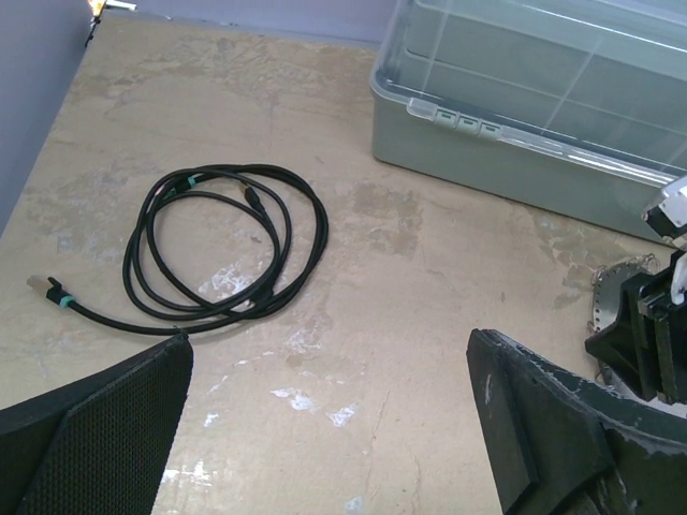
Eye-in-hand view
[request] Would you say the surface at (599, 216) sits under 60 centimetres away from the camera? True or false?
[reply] True.
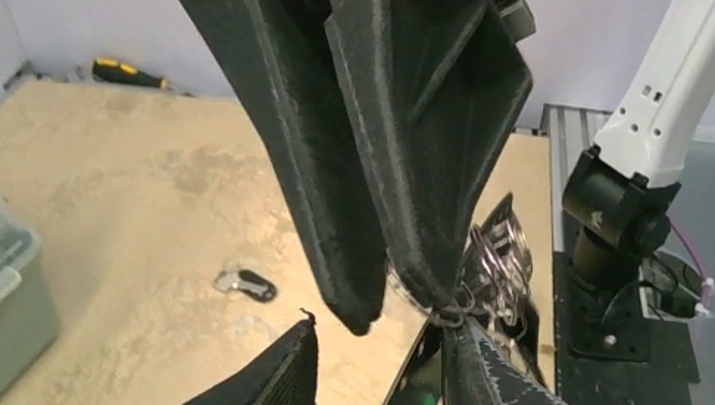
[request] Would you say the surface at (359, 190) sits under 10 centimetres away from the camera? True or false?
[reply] False.
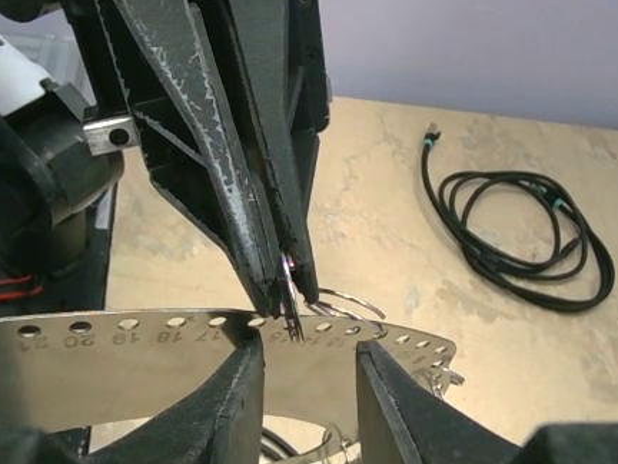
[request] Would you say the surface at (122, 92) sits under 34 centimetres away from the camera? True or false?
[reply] True.
